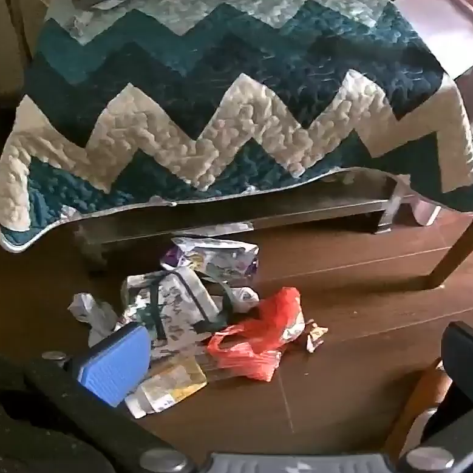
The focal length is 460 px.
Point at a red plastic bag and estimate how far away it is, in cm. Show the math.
Location: (279, 321)
Endpoints: (226, 368), (301, 315)
Apparent span = √((301 − 226)² + (368 − 315)²) = 92 px
Actual span ≈ 14.5 cm
Distance from the camera = focal length × actual span ÷ apparent span = 460 × 14.5 ÷ 92 = 72.5 cm
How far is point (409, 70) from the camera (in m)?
0.596
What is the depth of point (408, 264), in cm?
87.6
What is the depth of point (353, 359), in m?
0.748
